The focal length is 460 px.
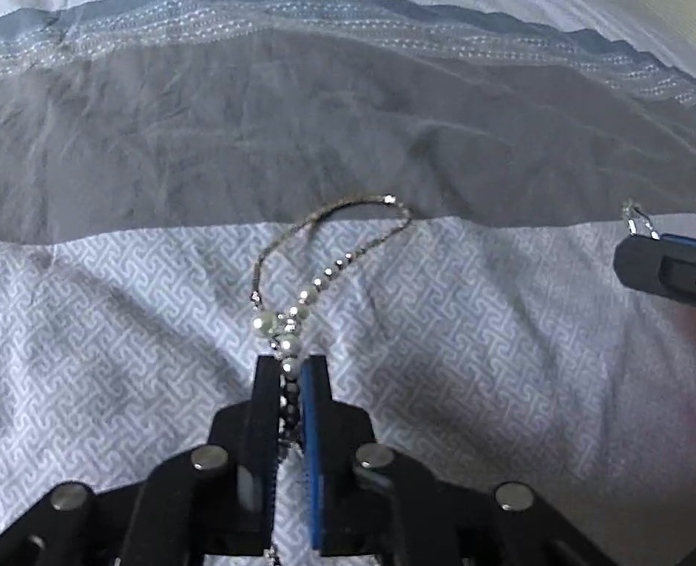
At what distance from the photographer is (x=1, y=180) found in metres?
0.17

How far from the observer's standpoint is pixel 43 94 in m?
0.21

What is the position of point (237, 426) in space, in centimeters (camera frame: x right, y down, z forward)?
(-2.2, 3.0, 8.8)

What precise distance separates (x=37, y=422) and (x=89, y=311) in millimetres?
46

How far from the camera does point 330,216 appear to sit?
18.9cm

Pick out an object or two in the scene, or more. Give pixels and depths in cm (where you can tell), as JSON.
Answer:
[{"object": "striped bedspread", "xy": [223, 106], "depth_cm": 21.6}, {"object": "silver beaded necklace", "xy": [336, 261]}]

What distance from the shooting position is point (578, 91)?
0.31 meters

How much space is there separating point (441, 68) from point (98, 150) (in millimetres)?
222

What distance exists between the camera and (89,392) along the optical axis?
131mm

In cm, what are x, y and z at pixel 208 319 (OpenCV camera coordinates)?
(-4.9, 1.4, 15.5)

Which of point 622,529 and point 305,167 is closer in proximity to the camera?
point 622,529

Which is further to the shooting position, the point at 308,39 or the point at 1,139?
the point at 308,39

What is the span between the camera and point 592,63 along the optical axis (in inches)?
13.89

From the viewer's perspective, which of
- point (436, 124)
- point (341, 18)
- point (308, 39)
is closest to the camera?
point (436, 124)

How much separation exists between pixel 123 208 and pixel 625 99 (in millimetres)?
396

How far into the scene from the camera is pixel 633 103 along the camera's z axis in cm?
32.4

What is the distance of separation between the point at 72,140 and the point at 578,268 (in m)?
0.26

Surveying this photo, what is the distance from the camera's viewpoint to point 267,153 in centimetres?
20.2
